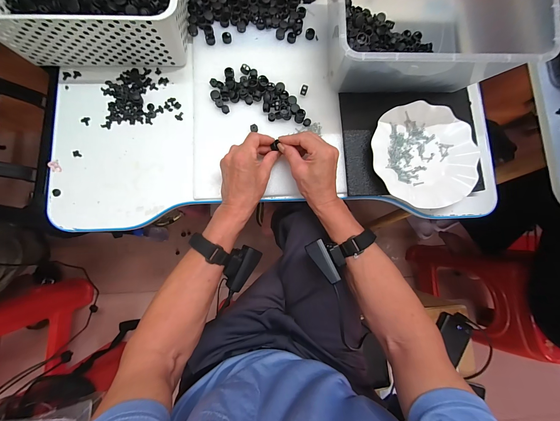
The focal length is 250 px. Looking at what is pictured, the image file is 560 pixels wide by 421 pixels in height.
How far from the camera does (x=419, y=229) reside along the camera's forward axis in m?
1.12

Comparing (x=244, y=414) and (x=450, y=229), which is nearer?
(x=244, y=414)

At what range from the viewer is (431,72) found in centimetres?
43.6

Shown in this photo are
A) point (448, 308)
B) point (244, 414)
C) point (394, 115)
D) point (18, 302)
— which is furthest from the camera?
point (18, 302)

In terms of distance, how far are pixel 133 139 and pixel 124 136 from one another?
0.67 inches

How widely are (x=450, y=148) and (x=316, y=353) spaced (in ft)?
1.44

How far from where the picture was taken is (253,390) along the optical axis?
0.30m

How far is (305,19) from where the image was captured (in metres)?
0.47

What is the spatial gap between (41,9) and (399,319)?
2.371 feet

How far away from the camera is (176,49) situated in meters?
0.41

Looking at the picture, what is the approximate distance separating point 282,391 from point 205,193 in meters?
0.31

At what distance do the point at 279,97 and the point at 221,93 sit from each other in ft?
0.34

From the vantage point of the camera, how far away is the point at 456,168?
0.43m

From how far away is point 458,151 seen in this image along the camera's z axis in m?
0.43

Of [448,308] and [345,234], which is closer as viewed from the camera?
[345,234]

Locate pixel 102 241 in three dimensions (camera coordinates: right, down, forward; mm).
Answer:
(-680, 120, 938)

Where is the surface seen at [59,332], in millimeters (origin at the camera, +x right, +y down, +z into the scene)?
(-765, 422, 851)

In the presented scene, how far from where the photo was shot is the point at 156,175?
1.387ft

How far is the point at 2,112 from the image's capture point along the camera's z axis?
3.311 ft

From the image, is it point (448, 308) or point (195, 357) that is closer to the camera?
point (195, 357)

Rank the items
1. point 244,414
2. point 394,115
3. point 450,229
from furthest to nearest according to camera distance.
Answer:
point 450,229 → point 394,115 → point 244,414

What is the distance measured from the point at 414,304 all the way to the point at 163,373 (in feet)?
1.08

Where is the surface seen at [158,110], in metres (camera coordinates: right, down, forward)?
(-0.219, -0.179, 0.440)
